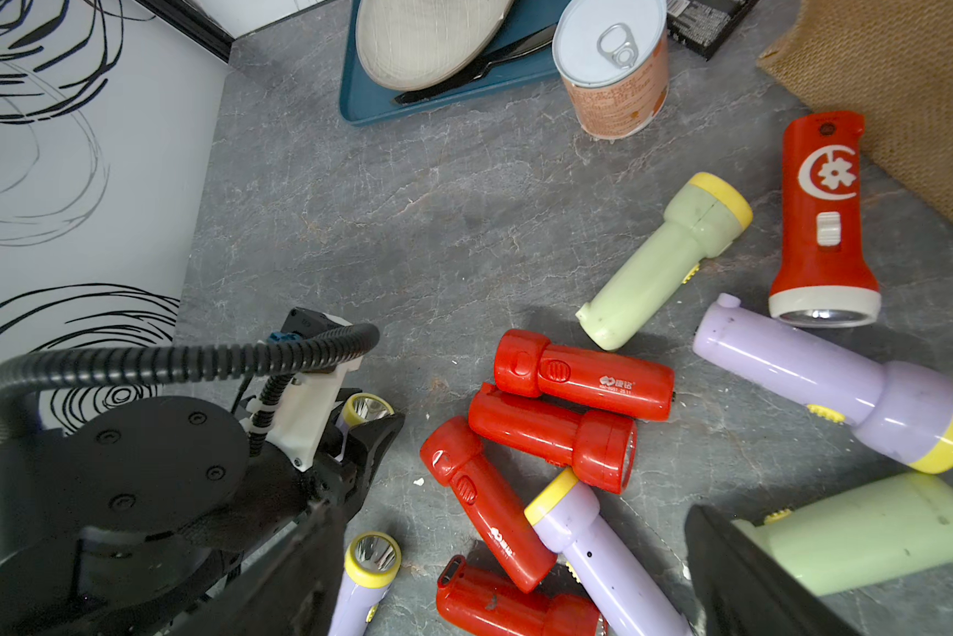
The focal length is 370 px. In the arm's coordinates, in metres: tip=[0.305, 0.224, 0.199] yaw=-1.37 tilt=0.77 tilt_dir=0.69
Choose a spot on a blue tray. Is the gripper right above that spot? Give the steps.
Blue tray: at (536, 8)
Where the gripper would land: (616, 452)
Gap right in the picture ~ -0.061 m
Gap up in the picture ~ 0.358 m
Picture right, in the arm's axes = (cos(yaw), sin(yaw)) = (cos(-1.37), sin(-1.37)) = (0.199, -0.980)
Picture up, in the arm's axes = (-sin(yaw), cos(yaw)) = (0.980, 0.199)
Move = gap right * picture right + gap up * picture up = -0.061 * (0.199, -0.980) + 0.358 * (0.980, 0.199) = (0.339, 0.131) m
New position = tip + move = (0.305, 0.224) + (0.339, 0.131) = (0.644, 0.355) m
Distance to move = sqrt(0.339**2 + 0.131**2) = 0.363 m
Lined up (within 0.02 m)? 0.363 >= 0.02, so no
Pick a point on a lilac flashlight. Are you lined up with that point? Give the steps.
Lilac flashlight: at (646, 623)
Where the gripper would land: (616, 452)
Gap right in the picture ~ 0.011 m
Gap up in the picture ~ -0.089 m
Picture right, in the arm's axes = (cos(yaw), sin(yaw)) = (cos(-1.37), sin(-1.37)) = (0.199, -0.980)
Picture up, in the arm's axes = (-sin(yaw), cos(yaw)) = (0.980, 0.199)
Move = gap right * picture right + gap up * picture up = 0.011 * (0.199, -0.980) + (-0.089) * (0.980, 0.199) = (-0.085, -0.028) m
New position = tip + move = (0.305, 0.224) + (-0.085, -0.028) = (0.220, 0.196) m
Distance to move = sqrt((-0.085)**2 + (-0.028)**2) = 0.089 m
Lined up (within 0.02 m)? 0.089 >= 0.02, so no
